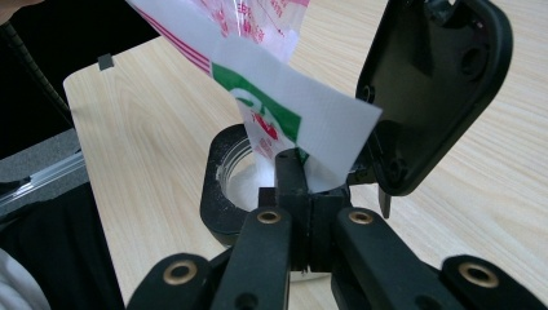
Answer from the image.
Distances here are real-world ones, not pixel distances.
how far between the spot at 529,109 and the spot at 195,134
32.0 cm.
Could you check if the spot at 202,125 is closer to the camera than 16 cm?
No.
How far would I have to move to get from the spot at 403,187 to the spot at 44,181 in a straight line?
151.8 cm.
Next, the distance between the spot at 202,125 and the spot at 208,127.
0.9 cm.
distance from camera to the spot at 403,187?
10.6 cm.
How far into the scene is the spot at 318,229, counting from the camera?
8.1 cm.
